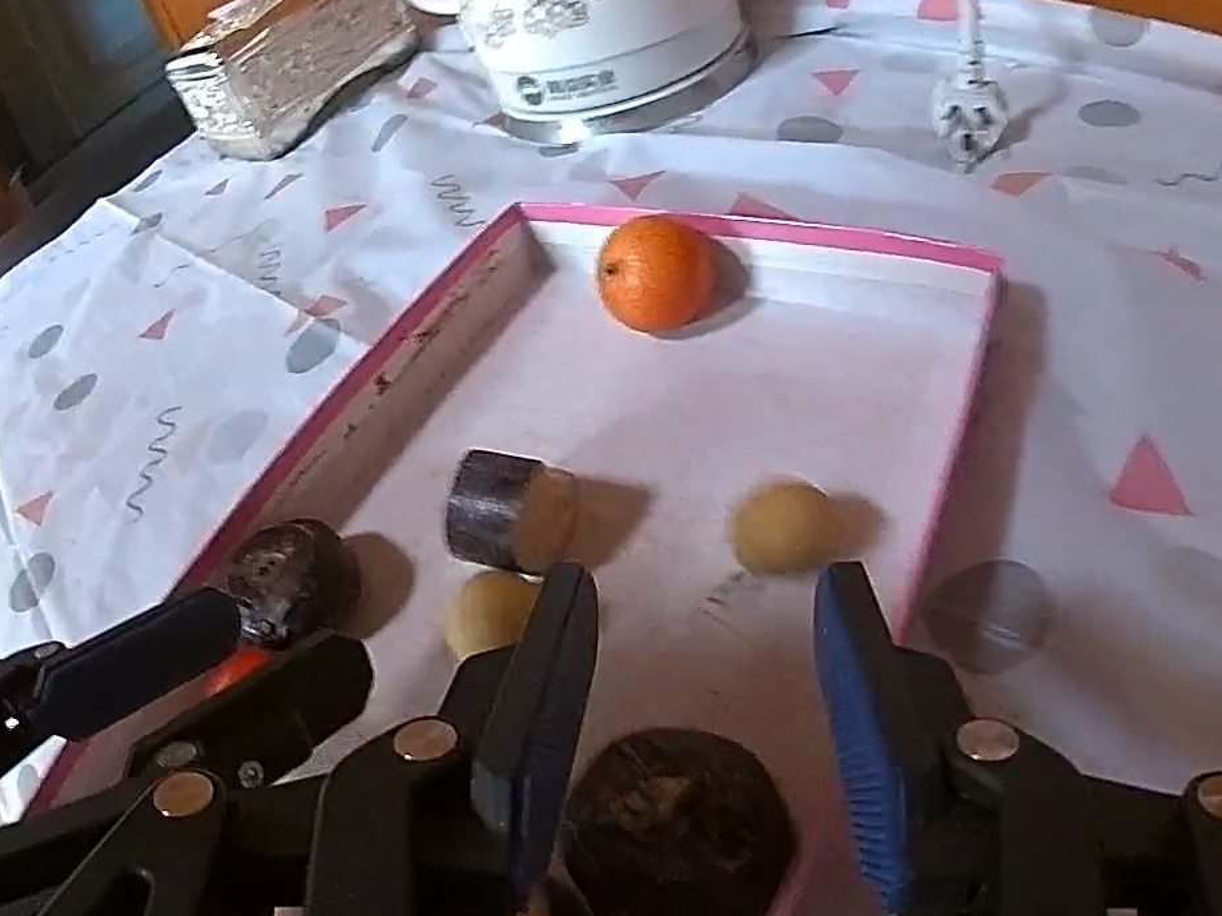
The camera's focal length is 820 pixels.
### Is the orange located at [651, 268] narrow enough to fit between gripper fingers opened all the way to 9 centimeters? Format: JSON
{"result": true}

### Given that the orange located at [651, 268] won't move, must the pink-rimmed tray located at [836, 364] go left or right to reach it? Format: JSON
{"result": "left"}

